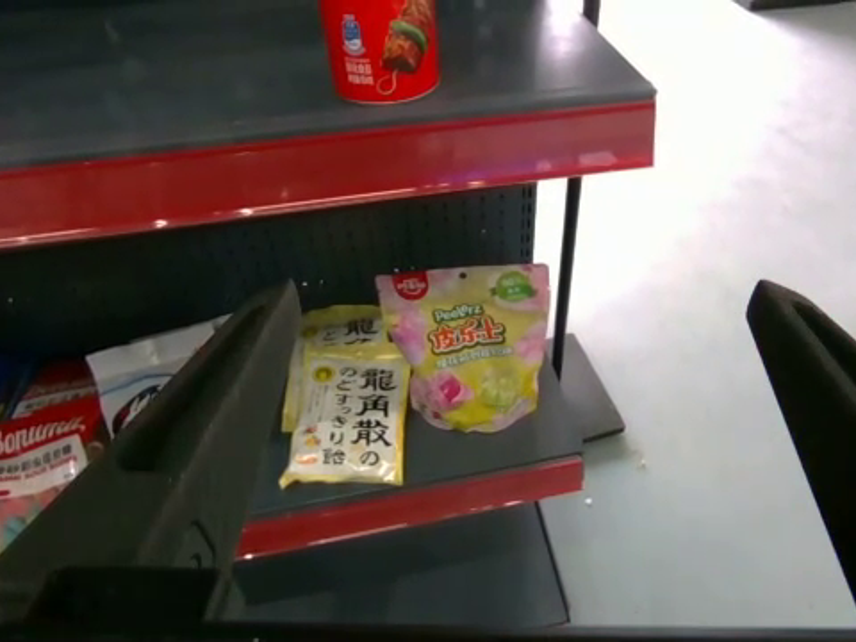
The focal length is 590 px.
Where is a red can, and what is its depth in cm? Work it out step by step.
Location: (380, 32)
Opposite edges: (329, 51), (437, 51)
Span in the image = 437 - 329 = 108 px
Real span: about 6.2 cm
Depth = focal length * real span / span in the image = 590 * 6.2 / 108 = 33.9 cm
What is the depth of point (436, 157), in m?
0.34
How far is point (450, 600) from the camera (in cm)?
93.7
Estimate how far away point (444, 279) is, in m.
0.58
